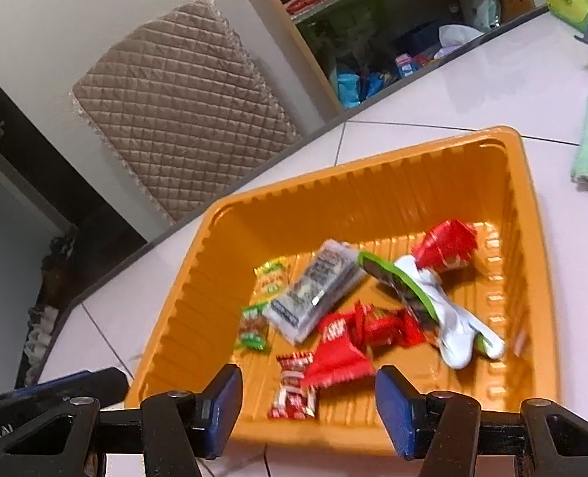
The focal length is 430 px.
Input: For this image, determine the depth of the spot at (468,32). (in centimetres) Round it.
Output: roughly 96cm
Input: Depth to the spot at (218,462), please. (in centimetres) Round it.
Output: roughly 30cm
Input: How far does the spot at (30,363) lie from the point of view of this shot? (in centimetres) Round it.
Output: roughly 204cm
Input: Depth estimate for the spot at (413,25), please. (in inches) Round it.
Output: roughly 48in
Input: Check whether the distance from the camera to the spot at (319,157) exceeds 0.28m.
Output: yes
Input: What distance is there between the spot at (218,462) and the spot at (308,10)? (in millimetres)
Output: roughly 825mm
